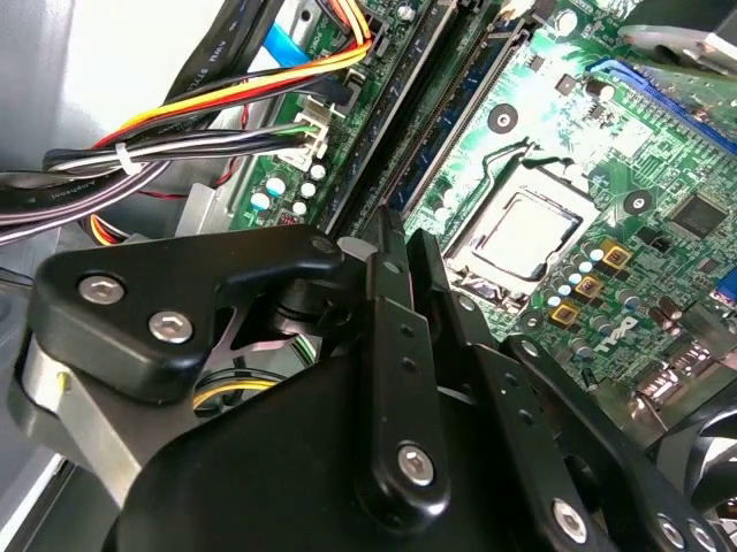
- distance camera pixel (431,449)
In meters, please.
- ~0.070 meters
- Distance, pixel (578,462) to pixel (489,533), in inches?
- ~1.6 inches
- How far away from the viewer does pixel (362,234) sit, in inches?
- ~8.0 inches
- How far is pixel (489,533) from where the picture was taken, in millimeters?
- ~69 millimeters
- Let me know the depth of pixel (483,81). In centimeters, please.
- ~16.8 centimeters
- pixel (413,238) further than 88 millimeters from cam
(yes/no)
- Yes
